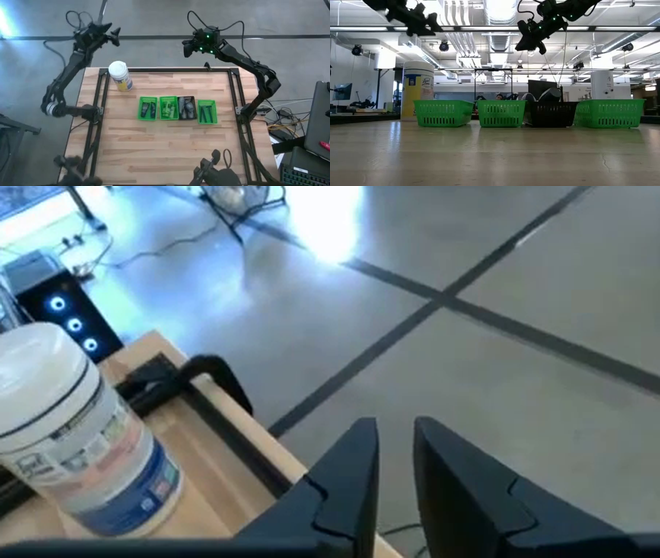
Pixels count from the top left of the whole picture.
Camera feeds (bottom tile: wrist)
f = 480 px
Prompt: Q: how far are the fingertips from the yellow label at pixel (x=49, y=432)?
Response: Close to 37 centimetres.

